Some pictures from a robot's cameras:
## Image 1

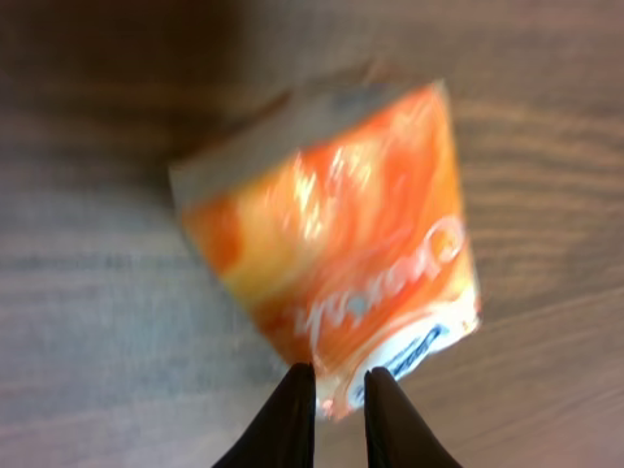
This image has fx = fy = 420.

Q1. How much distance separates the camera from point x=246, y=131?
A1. 91 mm.

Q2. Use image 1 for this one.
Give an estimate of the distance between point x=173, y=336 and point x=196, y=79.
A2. 65 mm.

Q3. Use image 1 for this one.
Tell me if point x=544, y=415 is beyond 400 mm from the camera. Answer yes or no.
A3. No.

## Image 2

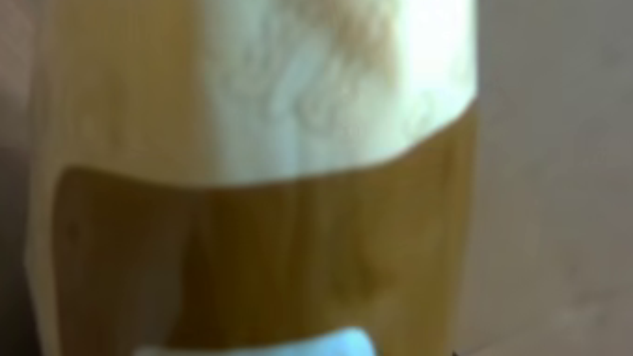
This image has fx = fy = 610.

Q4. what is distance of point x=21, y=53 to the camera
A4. 251 mm.

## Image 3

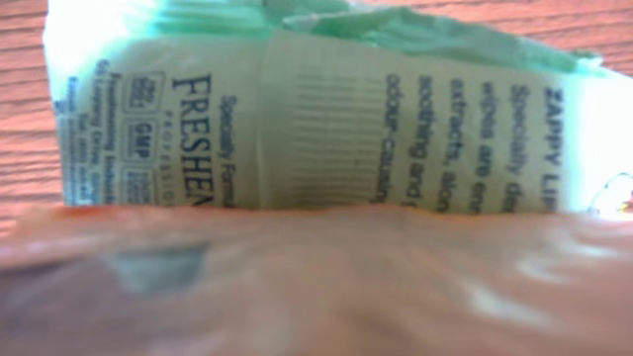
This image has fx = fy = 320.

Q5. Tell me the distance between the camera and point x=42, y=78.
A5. 148 mm.

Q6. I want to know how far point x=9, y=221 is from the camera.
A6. 154 mm.

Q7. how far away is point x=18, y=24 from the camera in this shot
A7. 145 mm.

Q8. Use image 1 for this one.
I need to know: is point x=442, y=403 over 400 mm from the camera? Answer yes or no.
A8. No.

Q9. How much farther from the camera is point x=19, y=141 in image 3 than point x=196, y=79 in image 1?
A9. 68 mm.

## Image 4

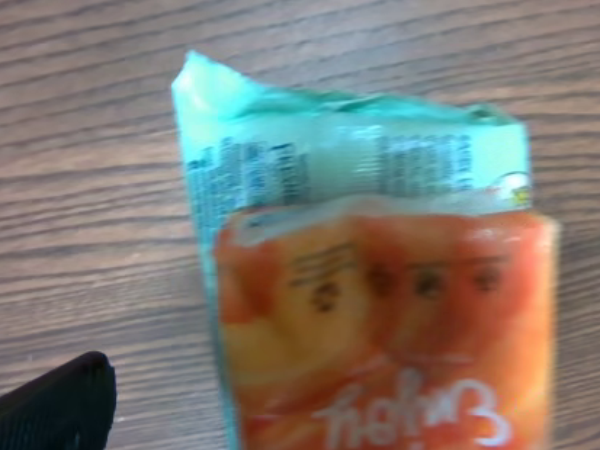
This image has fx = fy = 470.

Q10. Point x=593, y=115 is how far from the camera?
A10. 193 mm.

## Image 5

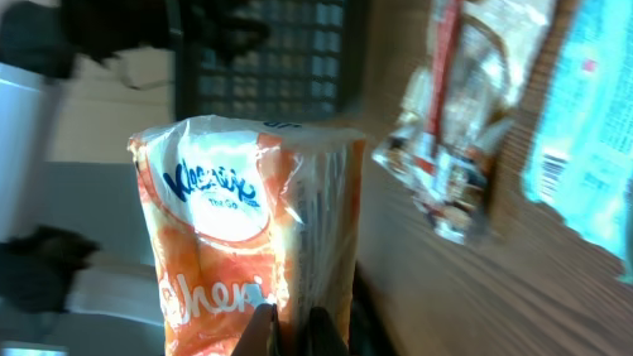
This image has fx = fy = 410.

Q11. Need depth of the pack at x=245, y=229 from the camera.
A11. 95 mm.

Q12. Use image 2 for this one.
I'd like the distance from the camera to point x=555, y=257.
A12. 274 mm.

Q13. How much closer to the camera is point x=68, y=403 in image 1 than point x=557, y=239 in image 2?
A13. 156 mm.

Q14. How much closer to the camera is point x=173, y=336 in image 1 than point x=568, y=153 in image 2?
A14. 137 mm.

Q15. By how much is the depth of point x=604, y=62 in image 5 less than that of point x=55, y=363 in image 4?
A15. 34 mm.

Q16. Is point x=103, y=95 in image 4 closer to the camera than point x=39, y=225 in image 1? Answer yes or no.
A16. No.

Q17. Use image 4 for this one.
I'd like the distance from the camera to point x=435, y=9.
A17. 191 mm.

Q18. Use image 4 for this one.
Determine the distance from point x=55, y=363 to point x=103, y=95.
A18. 114 mm.

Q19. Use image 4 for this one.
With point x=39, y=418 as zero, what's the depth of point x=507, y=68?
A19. 112 mm.

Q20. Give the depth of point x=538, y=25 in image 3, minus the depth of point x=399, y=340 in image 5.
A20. -262 mm.

